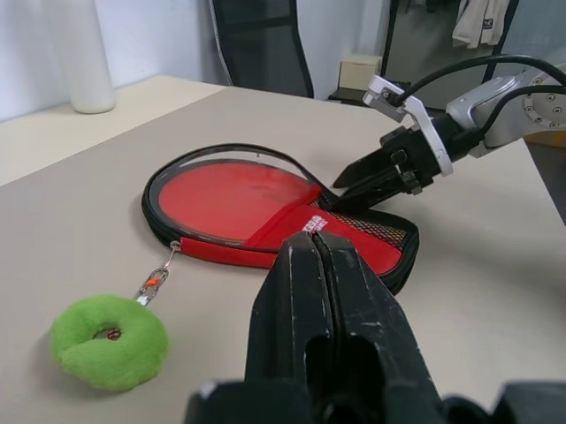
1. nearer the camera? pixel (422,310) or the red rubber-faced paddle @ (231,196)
pixel (422,310)
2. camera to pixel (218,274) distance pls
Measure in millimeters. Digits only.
291
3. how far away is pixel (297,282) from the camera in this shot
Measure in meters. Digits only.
0.069
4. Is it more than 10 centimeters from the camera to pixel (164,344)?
Yes.
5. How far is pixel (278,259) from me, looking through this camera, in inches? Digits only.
3.1
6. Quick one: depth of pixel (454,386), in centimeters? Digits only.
21.7
